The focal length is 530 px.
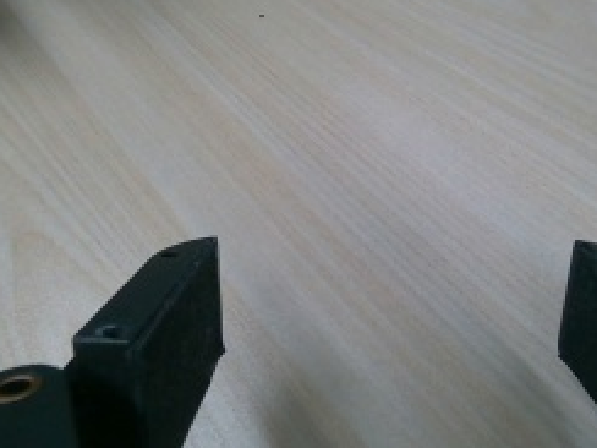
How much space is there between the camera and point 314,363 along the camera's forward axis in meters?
0.12

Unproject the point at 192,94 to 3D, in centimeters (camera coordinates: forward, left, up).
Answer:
(17.5, 3.4, 4.2)

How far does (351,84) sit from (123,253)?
0.08 metres

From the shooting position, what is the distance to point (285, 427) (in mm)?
114

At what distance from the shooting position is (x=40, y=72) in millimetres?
195

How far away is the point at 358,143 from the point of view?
152mm

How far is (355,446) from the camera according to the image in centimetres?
10.9

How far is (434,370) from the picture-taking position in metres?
0.11

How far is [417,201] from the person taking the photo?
5.42 inches

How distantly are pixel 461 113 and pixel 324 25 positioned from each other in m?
0.06

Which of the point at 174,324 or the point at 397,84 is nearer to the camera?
the point at 174,324

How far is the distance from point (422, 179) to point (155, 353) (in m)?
0.09

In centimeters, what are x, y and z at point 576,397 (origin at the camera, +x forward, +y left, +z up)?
(10.5, -5.8, -3.6)

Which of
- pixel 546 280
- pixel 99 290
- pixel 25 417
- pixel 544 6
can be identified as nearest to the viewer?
pixel 25 417

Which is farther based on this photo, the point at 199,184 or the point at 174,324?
the point at 199,184

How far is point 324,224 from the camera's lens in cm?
13.9

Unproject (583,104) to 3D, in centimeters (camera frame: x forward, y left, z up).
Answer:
(14.4, -8.1, 3.4)

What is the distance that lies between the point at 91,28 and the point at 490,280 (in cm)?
17.0

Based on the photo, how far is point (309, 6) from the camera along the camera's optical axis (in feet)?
0.62

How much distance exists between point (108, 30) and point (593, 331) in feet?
0.62

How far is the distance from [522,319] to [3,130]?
0.17m

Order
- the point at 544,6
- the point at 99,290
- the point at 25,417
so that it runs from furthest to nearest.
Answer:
the point at 544,6 → the point at 99,290 → the point at 25,417

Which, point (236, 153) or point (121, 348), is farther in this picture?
point (236, 153)
